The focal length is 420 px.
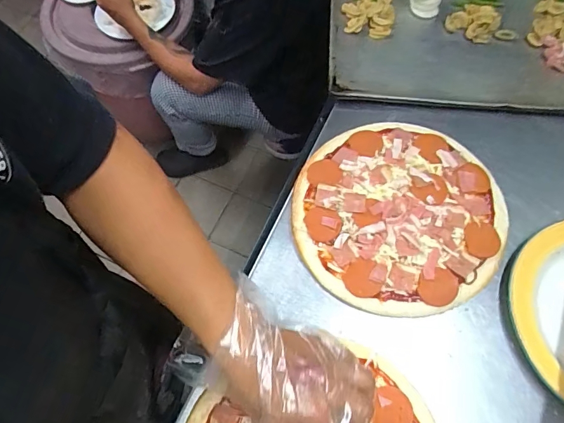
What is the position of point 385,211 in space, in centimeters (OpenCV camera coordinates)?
(12.9, 0.0, 52.6)

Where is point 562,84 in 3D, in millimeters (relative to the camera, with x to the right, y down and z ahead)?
(444, -202, 673)

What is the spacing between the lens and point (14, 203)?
0.24m

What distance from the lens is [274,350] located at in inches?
14.08

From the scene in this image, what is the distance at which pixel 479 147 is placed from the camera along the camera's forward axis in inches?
24.50

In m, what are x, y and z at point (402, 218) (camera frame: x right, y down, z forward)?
(0.150, 0.008, 0.525)

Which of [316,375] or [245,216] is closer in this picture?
[316,375]

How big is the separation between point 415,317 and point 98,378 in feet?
1.14

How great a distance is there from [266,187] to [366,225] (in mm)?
1035

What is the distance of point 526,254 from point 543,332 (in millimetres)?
93

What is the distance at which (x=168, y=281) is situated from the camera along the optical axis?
1.165 ft

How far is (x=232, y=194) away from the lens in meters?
1.56

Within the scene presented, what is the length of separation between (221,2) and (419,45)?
49.0cm

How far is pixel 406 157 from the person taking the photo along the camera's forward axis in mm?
564

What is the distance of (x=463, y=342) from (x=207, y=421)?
29.6 centimetres

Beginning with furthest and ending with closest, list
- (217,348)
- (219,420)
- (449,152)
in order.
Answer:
(449,152) > (219,420) > (217,348)

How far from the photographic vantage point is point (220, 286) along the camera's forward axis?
0.36 metres

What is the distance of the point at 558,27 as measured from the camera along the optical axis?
73.3 centimetres

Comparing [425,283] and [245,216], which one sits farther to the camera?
[245,216]

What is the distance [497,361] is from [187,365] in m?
0.34

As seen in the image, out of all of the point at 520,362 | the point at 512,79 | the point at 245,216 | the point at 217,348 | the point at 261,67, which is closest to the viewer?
the point at 217,348

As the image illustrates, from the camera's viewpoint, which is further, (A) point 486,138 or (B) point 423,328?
(A) point 486,138

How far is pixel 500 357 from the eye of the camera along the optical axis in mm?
478
